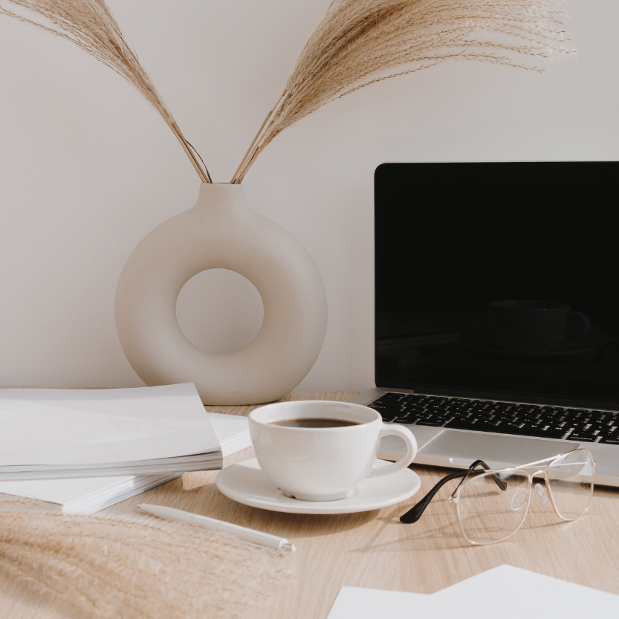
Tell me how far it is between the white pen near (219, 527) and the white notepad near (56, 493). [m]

About 0.127 meters.

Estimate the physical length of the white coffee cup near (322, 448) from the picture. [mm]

114 millimeters end to end.

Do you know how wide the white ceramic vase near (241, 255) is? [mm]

198 millimeters wide.

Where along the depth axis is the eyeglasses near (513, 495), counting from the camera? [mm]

783 millimeters.

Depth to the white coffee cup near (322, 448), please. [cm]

Depth: 75.5 centimeters.

